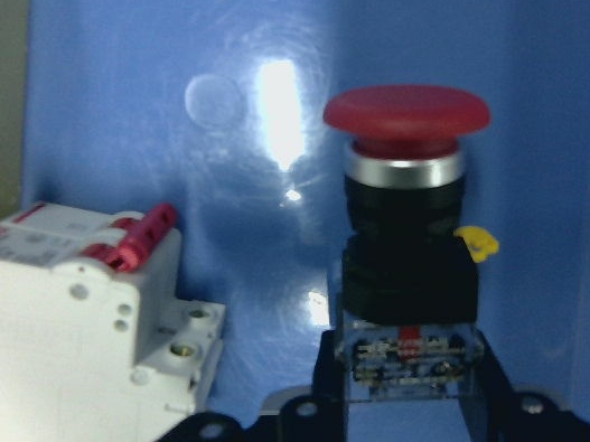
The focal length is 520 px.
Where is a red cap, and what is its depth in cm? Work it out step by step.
Position in the image: (396, 120)
Edges: (325, 121), (488, 121)
Apparent size = 488 - 325 = 163 px
Actual size ~ 4.0 cm
Distance from the camera = focal length * actual size / apparent size = 520 * 4.0 / 163 = 12.8 cm
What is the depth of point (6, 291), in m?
0.122
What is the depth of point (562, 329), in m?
0.167
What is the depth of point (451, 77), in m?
0.143
